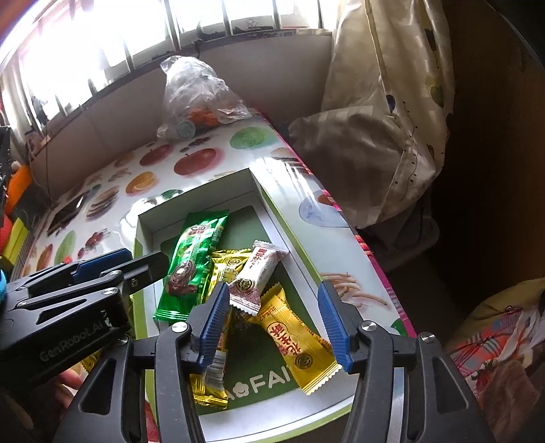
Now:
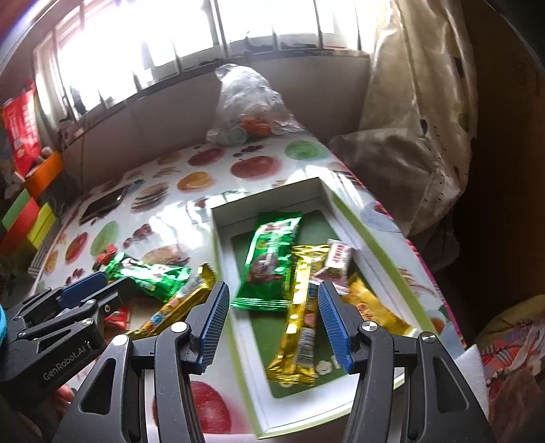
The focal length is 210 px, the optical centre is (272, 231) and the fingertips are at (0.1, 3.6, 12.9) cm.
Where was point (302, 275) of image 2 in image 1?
[213, 287]
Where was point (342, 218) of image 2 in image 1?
[272, 215]
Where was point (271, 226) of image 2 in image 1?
[195, 229]
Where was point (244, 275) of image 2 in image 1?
[165, 286]
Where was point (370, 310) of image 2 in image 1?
[288, 333]
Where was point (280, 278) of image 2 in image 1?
[195, 289]
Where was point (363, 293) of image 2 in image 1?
[281, 311]
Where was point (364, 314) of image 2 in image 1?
[282, 335]
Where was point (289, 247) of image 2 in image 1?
[208, 253]
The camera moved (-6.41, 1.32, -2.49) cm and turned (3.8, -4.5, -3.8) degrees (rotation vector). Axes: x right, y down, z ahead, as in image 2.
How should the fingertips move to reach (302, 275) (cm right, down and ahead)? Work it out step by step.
Match in image 1: (213, 287)
Lens distortion: small
With the camera's turn undone = (213, 287) rotated by (-3.8, 4.5, 3.8) degrees = (225, 297)
Disparity in x = 225 − 302 = -77 px
Pixels from centre = 225 − 272 = -47 px
Depth = (focal length × move right − pixels from centre × move ahead) / disparity = (210 × (-6.41) − (-47) × (-2.49)) / (-77) = (-1346.1 − 117.03) / (-77) = -1463.13 / (-77) = 19.0 cm
Right of the camera = (x − centre x) × depth / focal length = (302 − 272) × 19.0 / 210 = 2.7 cm
Down from the camera = (y − centre y) × depth / focal length = (275 − 231) × 19.0 / 210 = 4.0 cm
Offset = (right, down, depth) − fingertips = (2.7, 4.0, 19.0) − (0.1, 3.6, 12.9) = (2.6, 0.4, 6.1) cm
Would closing now pinch that exact spot? no
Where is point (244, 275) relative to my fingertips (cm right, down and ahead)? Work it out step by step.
Match in image 1: (165, 286)
Lens distortion: too large to triangulate
Depth by eye ≈ 20.5 cm
Right of the camera = (x − centre x) × depth / focal length = (244 − 272) × 20.5 / 210 = -2.7 cm
Down from the camera = (y − centre y) × depth / focal length = (275 − 231) × 20.5 / 210 = 4.3 cm
Offset = (right, down, depth) − fingertips = (-2.7, 4.3, 20.5) − (0.1, 3.6, 12.9) = (-2.8, 0.7, 7.6) cm
Would closing now pinch that exact spot? no
